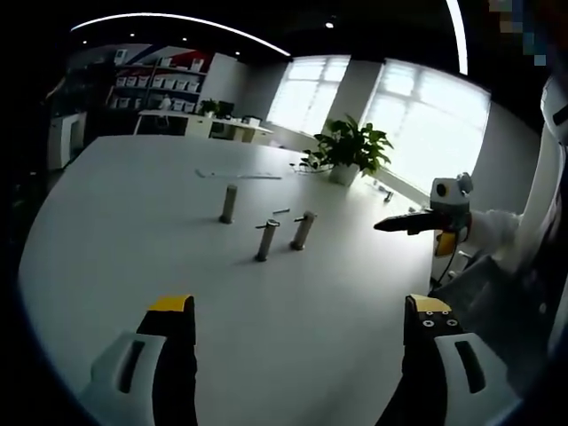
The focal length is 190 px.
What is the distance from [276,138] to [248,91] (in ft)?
7.921

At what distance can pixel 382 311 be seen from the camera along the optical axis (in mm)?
244

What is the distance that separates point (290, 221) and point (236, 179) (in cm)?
21.7

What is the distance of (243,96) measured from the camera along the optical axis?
4.810 m

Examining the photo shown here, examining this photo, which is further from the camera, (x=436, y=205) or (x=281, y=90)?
(x=281, y=90)

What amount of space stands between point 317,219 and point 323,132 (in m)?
2.925

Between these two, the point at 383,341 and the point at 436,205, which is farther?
the point at 436,205

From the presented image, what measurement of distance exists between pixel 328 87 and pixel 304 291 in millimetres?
3696

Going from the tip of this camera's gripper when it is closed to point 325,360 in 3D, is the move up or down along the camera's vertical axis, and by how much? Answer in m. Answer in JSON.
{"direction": "down", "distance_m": 0.093}

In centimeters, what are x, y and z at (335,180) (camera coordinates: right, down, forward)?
(20.5, -18.3, 93.6)

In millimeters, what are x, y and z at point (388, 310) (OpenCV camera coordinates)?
(148, 150, 248)

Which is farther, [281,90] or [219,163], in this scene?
[281,90]

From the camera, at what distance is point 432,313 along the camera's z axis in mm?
71

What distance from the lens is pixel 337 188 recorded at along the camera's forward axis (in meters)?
0.830

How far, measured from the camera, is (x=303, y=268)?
0.924ft

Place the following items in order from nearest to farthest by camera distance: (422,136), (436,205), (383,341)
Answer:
1. (383,341)
2. (436,205)
3. (422,136)

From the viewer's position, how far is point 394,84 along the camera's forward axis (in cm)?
200.5

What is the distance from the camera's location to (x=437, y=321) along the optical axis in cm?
6.3

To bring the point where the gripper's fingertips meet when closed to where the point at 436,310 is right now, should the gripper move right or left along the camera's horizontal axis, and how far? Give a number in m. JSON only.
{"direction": "right", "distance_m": 0.075}

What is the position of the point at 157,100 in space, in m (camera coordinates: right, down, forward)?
(-3.575, -2.992, 3.170)

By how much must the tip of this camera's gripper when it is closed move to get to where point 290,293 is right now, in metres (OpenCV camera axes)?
(-0.010, 0.041, 0.113)

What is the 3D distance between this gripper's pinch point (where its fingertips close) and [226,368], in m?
0.099

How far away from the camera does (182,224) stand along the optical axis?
261 mm

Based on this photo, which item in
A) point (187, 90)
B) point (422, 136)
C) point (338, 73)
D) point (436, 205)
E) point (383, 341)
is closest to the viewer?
point (383, 341)

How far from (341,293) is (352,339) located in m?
0.079

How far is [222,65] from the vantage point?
3.799 metres

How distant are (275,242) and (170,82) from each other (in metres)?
5.536
